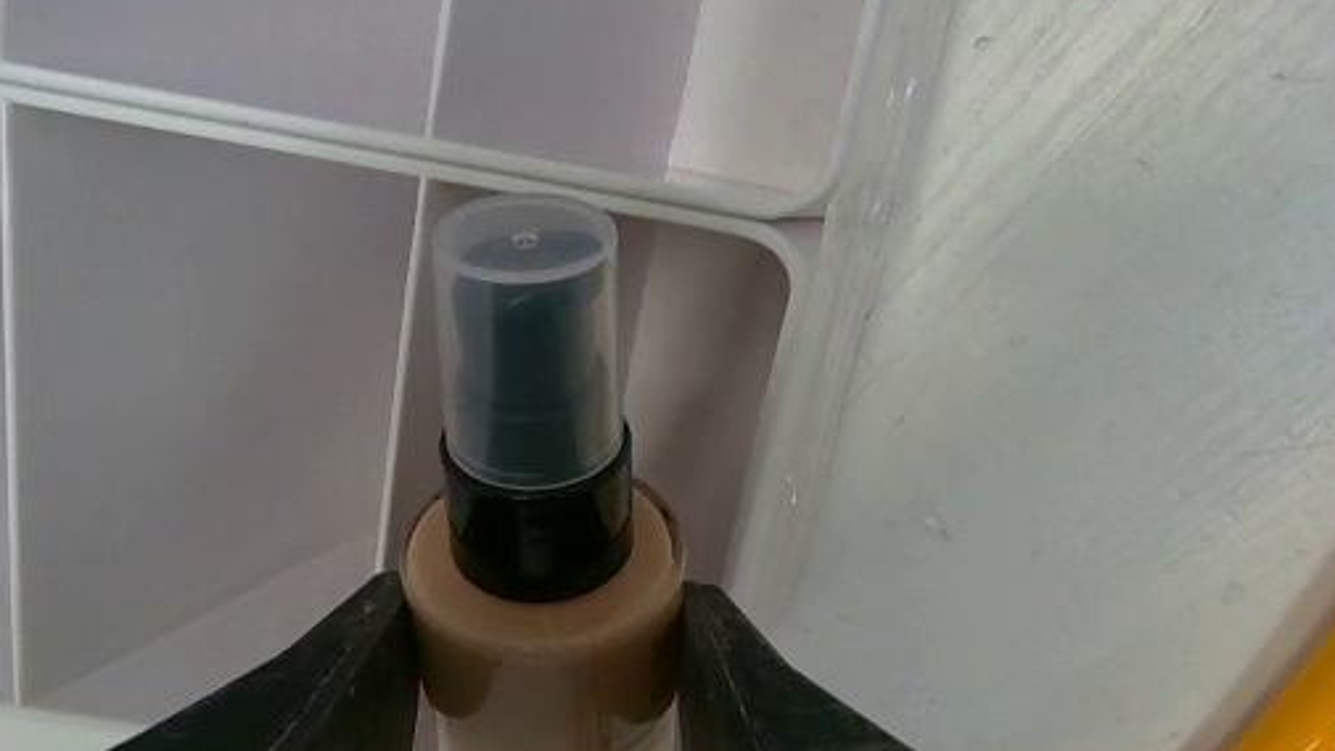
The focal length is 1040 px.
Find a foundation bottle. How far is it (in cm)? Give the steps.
Location: (545, 559)
Opposite edges: (405, 559), (664, 510)
Span in the image = sqrt((664 - 405)^2 + (559 - 510)^2) = 264 px
True span ≈ 3.3 cm
Distance = focal length * true span / span in the image = 1040 * 3.3 / 264 = 13.0 cm
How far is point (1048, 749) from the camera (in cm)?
21.1
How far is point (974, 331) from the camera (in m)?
0.197
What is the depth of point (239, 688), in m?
0.101
